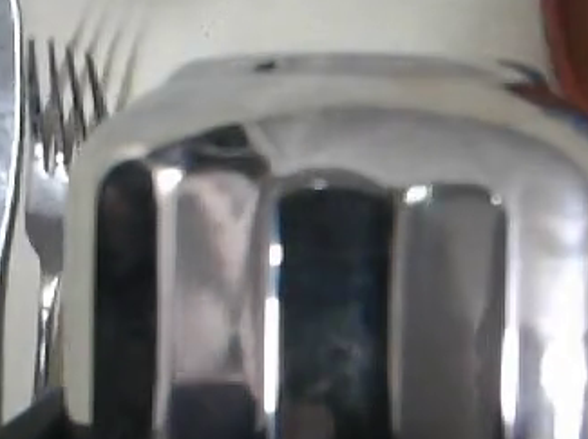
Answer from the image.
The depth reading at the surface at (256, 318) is 0.081 m.
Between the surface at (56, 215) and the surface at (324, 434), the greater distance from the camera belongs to the surface at (56, 215).
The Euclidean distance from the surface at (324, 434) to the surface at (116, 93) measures 0.201 m.
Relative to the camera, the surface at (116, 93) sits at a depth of 0.265 m.
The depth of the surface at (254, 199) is 0.079 m.
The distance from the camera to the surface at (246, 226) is 0.080 m.
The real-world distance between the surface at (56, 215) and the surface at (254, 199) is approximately 0.207 m.
